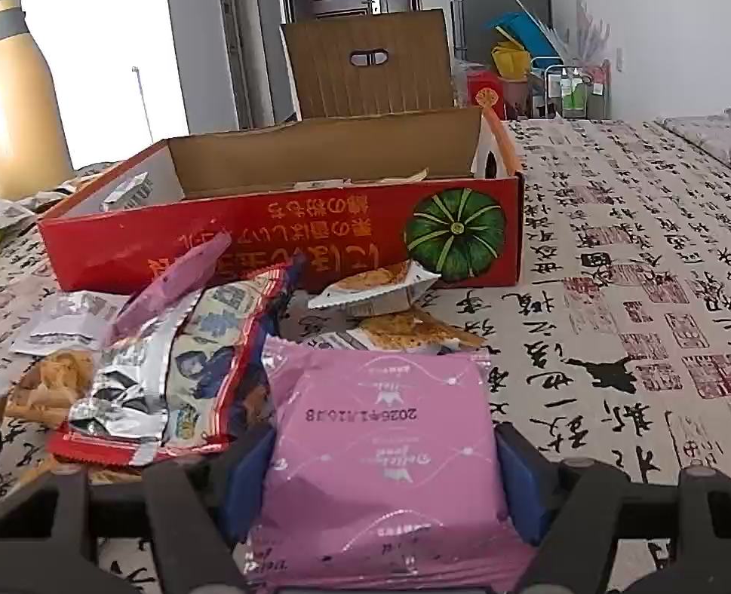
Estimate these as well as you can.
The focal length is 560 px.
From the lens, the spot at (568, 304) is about 30.7 cm away.
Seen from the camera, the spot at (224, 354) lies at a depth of 22.6 cm.
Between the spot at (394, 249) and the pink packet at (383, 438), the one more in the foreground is the pink packet at (383, 438).
